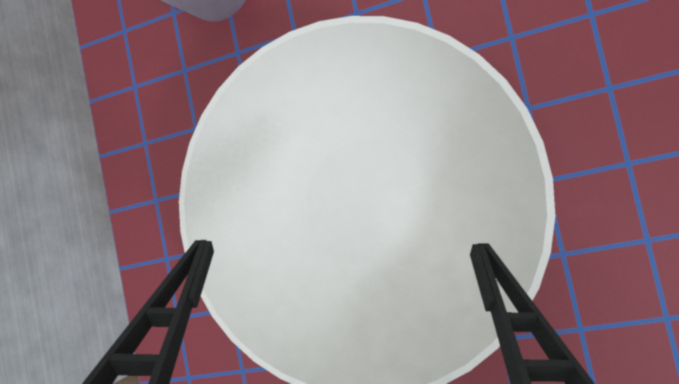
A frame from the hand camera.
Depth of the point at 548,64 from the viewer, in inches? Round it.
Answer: 9 inches
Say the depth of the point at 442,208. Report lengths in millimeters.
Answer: 245 millimeters
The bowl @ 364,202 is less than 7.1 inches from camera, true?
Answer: No
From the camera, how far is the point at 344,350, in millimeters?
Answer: 232 millimeters
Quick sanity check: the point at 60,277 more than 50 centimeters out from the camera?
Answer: Yes
